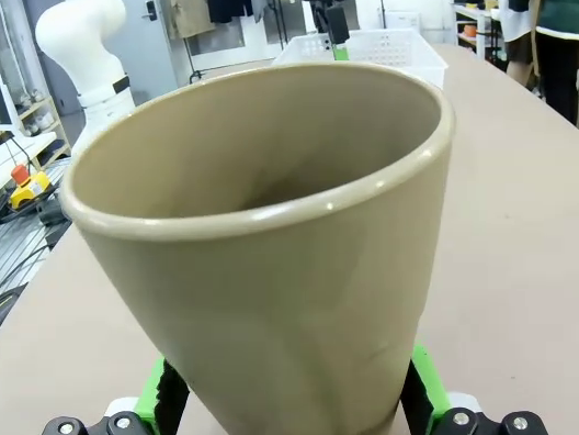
Prompt: Distance of the point at column 27, row 307 relative to the point at column 261, row 135? Measure in centimetres. Just the number.
Response: 28.5

Prompt: What's the distance between the point at column 125, row 434 and the point at column 237, row 48? Measure in centimetres. Just the number.
Response: 396.8

Prompt: How far does the camera sit from the point at column 125, row 434? Measure in centimetres. Just the number.
Response: 8.6

Prompt: Would the point at column 160, row 375 be more than 6 cm from the camera in this shot?
Response: yep

Prompt: Checking: how far is the point at column 261, row 135 from my camera right now? Measure in centimetres. Just the number.
Response: 12.1

